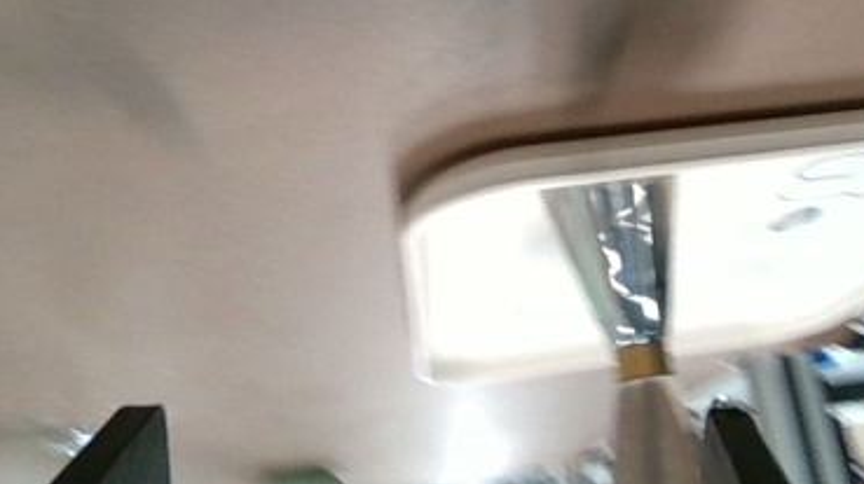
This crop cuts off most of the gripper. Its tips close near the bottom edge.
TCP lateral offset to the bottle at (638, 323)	Right 5 centimetres
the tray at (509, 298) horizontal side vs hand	Right
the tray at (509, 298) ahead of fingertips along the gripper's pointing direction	21 centimetres
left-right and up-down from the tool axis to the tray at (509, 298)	Right 2 centimetres, then down 3 centimetres
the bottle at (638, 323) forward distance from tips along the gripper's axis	9 centimetres
